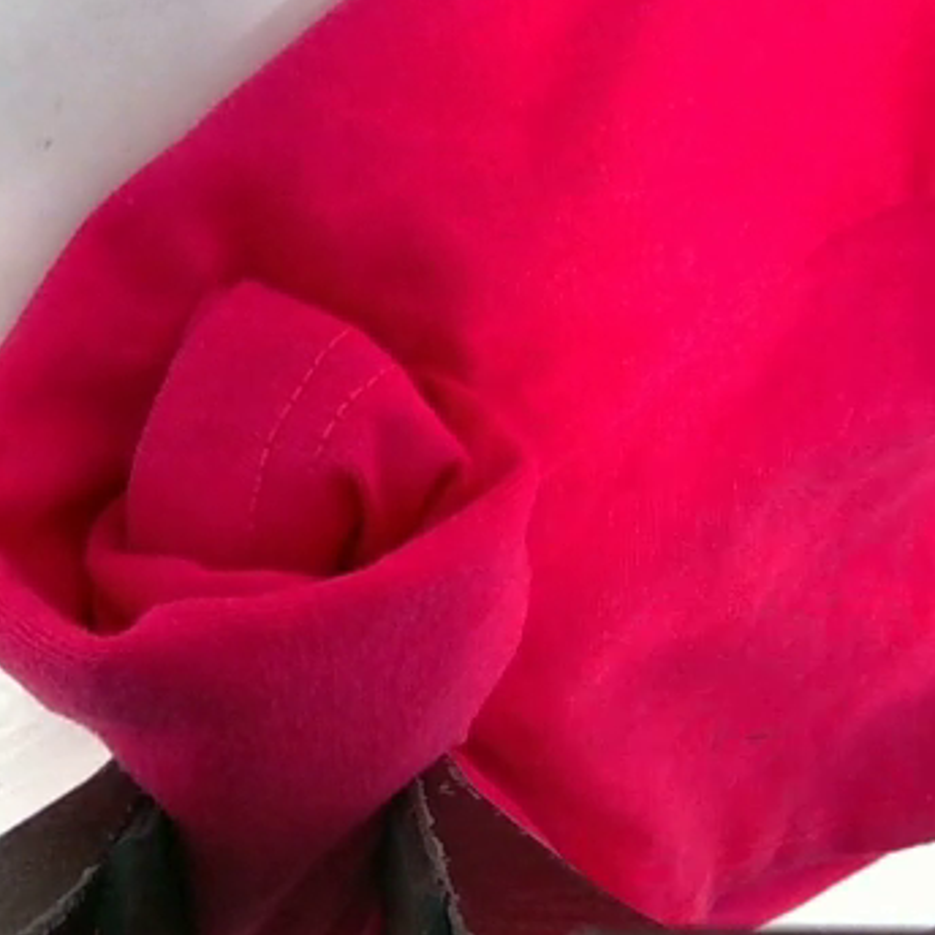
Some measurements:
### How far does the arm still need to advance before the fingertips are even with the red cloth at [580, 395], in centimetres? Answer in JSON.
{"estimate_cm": 3.8}

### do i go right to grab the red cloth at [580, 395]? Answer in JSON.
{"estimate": true}

